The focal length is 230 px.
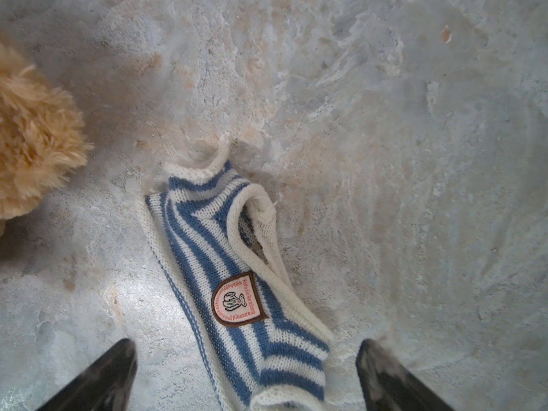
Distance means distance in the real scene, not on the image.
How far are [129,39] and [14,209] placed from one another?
0.491ft

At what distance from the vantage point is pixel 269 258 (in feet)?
0.545

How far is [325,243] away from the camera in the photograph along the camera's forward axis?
0.182 metres

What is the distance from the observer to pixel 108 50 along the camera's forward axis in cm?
18.1

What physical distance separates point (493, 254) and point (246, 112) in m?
0.205

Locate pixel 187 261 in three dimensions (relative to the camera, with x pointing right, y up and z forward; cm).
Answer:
(-6.5, -3.9, 16.2)

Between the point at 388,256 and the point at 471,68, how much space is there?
139 millimetres

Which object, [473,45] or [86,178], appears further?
[473,45]

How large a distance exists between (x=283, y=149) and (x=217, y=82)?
73mm

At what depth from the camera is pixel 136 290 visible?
0.170m

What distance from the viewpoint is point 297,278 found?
0.588 ft

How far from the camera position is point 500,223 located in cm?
19.0

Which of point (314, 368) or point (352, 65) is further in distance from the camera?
point (352, 65)

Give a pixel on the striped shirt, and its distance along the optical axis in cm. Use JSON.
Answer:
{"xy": [209, 248], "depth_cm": 16.1}

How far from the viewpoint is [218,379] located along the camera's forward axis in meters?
0.144

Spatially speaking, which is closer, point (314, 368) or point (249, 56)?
point (314, 368)

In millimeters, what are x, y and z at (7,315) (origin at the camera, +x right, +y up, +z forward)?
(-228, -87, 161)

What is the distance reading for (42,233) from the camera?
16.8cm
